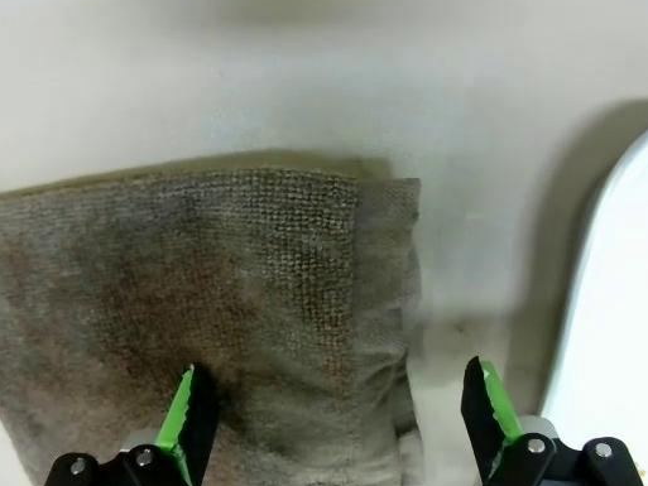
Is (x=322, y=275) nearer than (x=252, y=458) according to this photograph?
Yes

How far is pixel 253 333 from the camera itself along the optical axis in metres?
0.13

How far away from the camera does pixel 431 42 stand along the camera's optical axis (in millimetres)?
119

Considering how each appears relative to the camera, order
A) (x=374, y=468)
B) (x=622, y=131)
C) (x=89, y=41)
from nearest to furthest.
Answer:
(x=89, y=41)
(x=622, y=131)
(x=374, y=468)

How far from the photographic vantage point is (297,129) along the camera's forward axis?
0.12 metres

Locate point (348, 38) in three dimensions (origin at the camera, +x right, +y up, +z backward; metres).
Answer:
(0.007, 0.056, -0.117)

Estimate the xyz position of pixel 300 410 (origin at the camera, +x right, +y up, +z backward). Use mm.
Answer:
(-8, -54, -141)

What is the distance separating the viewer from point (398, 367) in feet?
0.50

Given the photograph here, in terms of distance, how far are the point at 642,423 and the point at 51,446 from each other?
0.28m

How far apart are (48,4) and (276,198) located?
91 millimetres

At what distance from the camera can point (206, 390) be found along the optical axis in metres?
0.13

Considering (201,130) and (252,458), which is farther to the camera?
(252,458)

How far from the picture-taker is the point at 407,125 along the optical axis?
127 millimetres

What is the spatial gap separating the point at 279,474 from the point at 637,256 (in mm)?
157

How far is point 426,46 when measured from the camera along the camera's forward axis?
12.0 cm

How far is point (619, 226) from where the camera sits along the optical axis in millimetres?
144
